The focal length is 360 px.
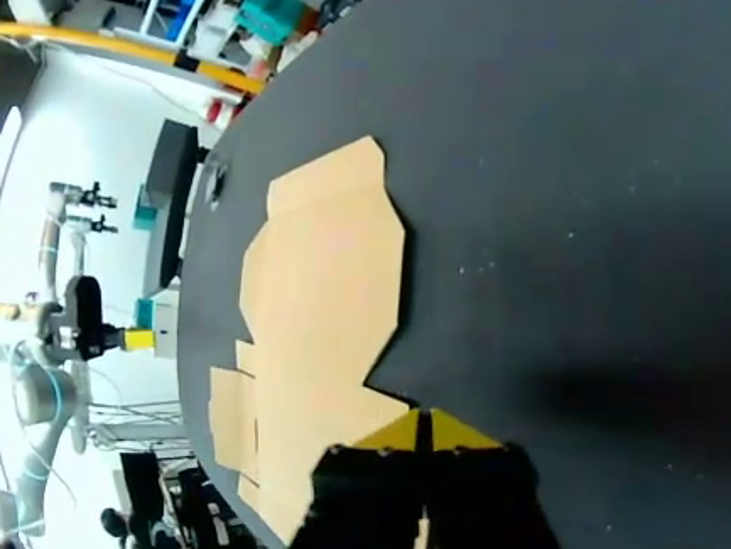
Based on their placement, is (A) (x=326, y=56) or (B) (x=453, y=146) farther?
(A) (x=326, y=56)

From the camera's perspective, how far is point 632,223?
11.8 cm

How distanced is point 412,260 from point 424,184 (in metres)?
0.049

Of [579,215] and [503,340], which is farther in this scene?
[503,340]

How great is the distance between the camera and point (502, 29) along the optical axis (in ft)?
0.595

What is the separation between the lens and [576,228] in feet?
0.454

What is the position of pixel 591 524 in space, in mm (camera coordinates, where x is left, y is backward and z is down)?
(-98, -107, 117)

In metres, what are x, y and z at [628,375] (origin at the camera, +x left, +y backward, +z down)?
(-0.106, -0.111, 0.042)

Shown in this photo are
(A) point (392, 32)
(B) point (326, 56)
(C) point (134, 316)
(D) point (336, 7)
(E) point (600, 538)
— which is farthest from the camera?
(C) point (134, 316)

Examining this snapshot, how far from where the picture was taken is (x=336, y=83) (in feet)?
1.093

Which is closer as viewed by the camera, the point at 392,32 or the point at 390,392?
the point at 390,392

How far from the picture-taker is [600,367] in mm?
122

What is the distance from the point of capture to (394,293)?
0.219m

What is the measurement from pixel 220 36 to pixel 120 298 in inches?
95.55

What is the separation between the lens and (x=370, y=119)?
27.3cm

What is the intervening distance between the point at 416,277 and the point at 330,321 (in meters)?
0.090

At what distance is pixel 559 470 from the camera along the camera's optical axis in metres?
0.126

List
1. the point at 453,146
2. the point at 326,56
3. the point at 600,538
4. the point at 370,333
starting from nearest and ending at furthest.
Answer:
the point at 600,538, the point at 453,146, the point at 370,333, the point at 326,56

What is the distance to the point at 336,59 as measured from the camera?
0.347 metres

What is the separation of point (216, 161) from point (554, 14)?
70.0 centimetres

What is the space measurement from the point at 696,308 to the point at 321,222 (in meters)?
0.271

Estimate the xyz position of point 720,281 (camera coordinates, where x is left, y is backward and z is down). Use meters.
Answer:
(-0.135, -0.085, 0.002)

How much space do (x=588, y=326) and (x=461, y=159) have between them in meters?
0.120
